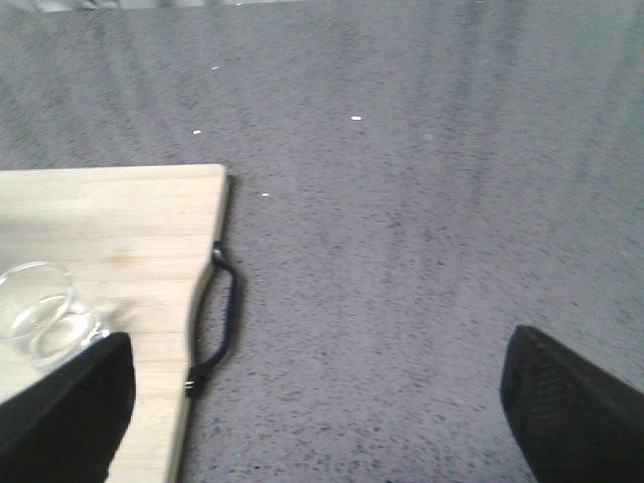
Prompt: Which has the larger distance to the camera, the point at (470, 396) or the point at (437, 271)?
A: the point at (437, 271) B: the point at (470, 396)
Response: A

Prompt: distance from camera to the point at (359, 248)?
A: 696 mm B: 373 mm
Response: B

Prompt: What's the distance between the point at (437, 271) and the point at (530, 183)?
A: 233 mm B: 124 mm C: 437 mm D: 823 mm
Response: B

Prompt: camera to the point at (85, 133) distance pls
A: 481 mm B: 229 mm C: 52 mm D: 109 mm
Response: A

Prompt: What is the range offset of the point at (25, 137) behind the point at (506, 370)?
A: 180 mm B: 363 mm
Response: B

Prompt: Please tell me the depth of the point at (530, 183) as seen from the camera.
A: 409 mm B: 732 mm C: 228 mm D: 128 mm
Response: A

